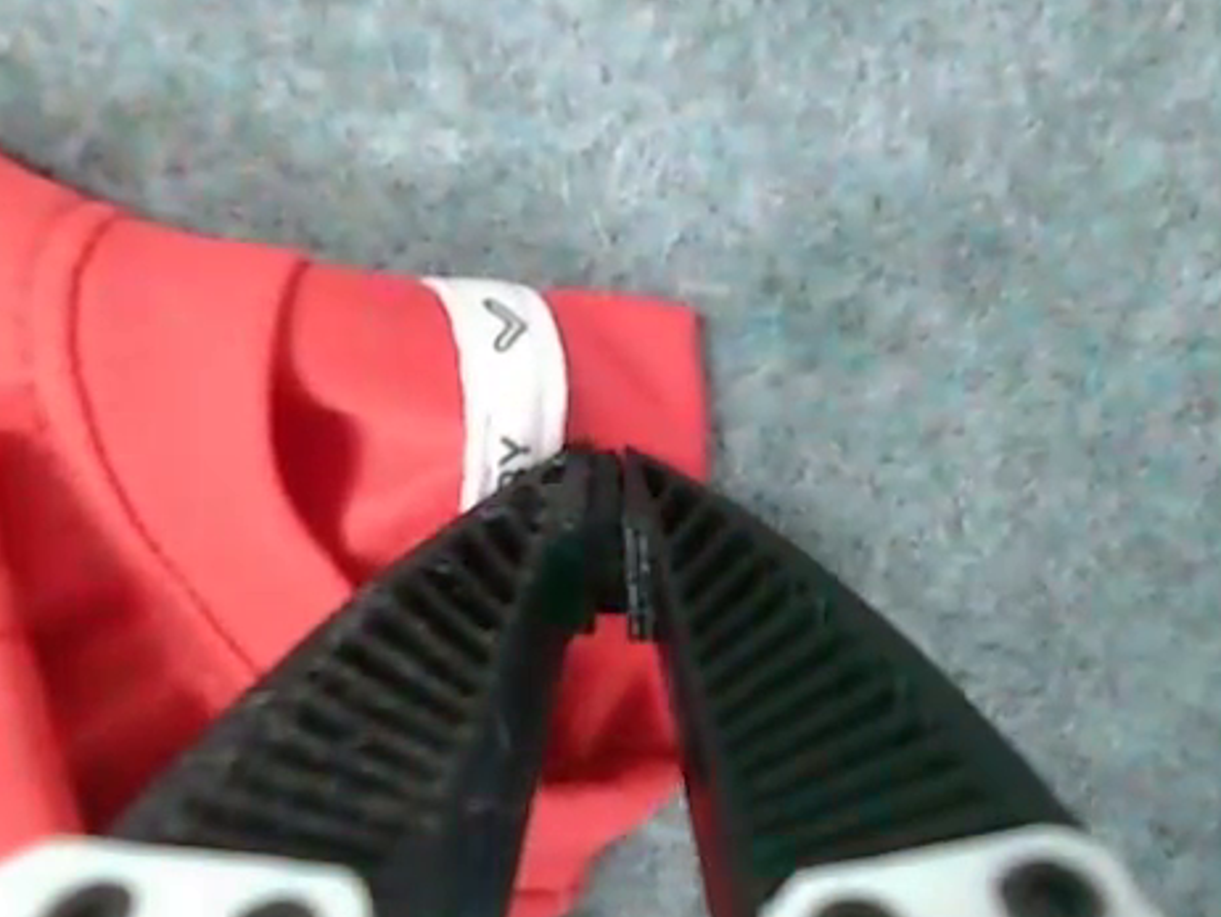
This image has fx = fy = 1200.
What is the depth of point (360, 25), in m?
0.12
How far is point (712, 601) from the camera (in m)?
0.11
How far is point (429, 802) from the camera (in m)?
0.09
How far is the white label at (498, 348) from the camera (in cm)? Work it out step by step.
Actual span ~ 2.0 cm
Endpoints: (487, 279), (518, 469)
Apparent span = sqrt((518 - 487)**2 + (469 - 279)**2) = 193 px
Depth = focal length * actual span / apparent span = 1200 * 2.0 / 193 = 12.4 cm
